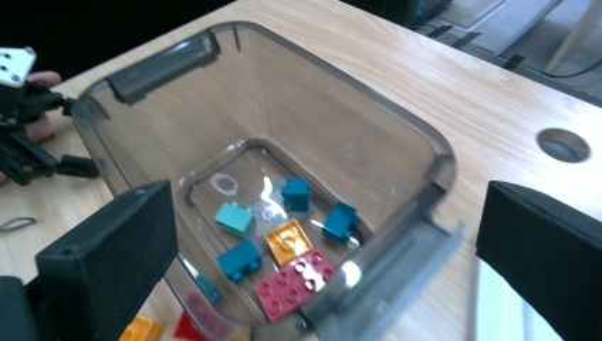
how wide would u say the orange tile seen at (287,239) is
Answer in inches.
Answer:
1.3 in
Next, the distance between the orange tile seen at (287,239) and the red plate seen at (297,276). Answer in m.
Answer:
0.034 m
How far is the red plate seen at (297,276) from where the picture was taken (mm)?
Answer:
248 mm
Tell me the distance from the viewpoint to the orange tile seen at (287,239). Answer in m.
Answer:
0.269 m
